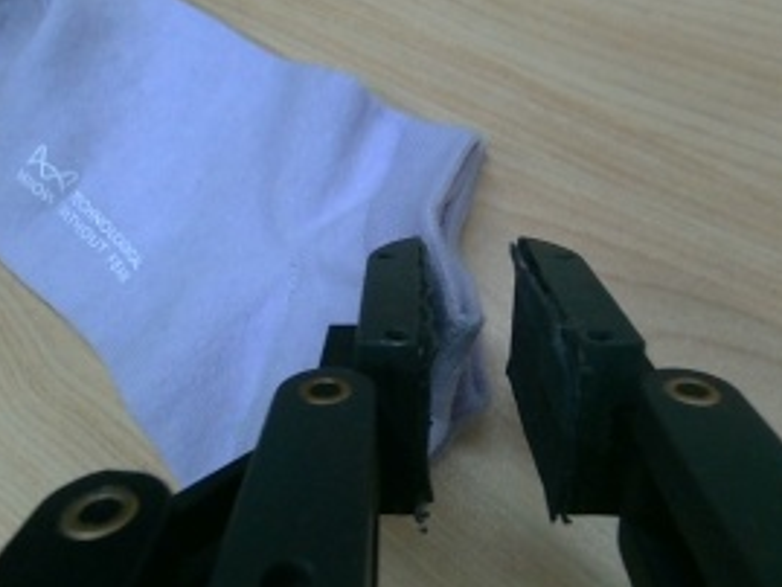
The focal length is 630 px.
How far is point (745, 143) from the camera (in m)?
0.14
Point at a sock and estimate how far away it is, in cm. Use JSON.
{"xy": [181, 172], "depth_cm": 15.2}
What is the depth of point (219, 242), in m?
0.14
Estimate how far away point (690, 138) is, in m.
0.14
